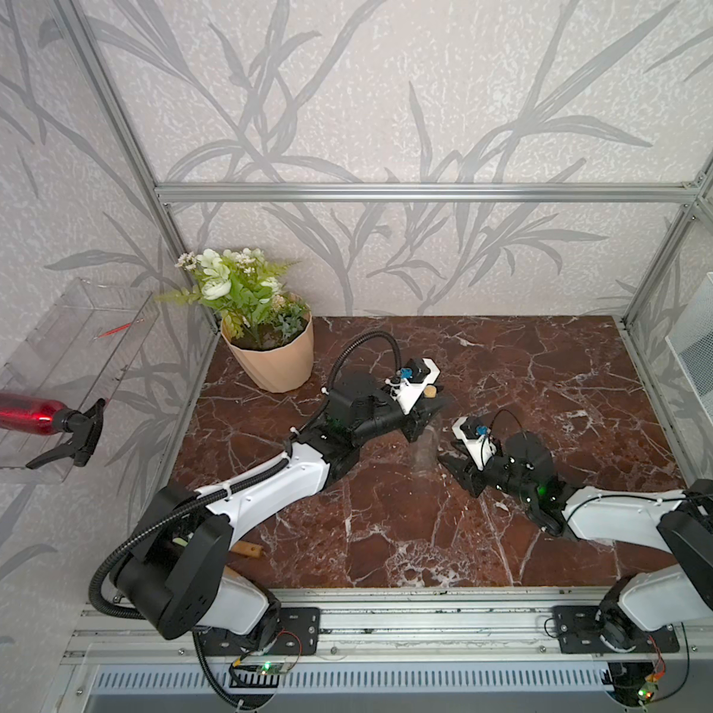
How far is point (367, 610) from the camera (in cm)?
78.5
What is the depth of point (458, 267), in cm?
114.5
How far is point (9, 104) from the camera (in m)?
0.635
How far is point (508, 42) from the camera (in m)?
0.769
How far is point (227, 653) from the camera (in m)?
0.725
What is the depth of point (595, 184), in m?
0.972
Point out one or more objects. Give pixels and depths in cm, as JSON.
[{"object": "aluminium base rail", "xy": [336, 626], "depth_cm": 76.6}, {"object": "red spray bottle", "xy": [22, 412], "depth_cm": 55.1}, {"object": "potted plant in beige pot", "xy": [268, 331], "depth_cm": 103.7}]
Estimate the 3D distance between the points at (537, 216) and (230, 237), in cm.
74.1
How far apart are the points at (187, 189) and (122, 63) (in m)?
0.235
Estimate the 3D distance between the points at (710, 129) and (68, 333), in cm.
126.5
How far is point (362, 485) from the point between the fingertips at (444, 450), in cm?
19.9
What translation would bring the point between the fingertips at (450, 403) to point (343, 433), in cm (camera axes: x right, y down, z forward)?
-17.2, 3.2, -12.4
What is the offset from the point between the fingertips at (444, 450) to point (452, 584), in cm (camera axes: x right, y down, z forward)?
1.0, 23.5, -5.8
